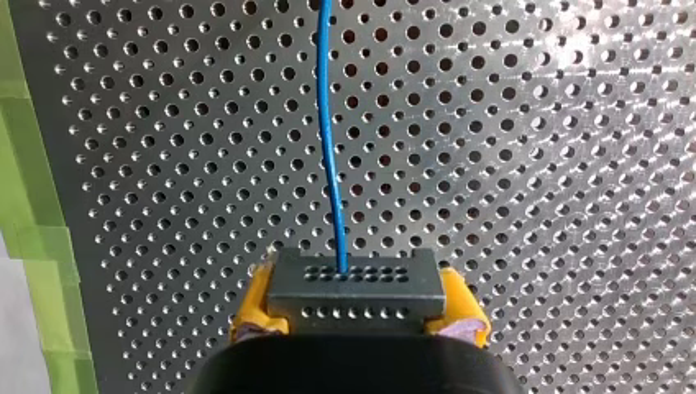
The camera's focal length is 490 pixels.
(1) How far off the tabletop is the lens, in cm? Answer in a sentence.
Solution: The camera is 32.8 cm above the tabletop.
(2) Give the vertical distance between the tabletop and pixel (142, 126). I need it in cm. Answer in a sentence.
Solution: Pixel (142, 126) is 0.0 cm above the tabletop.
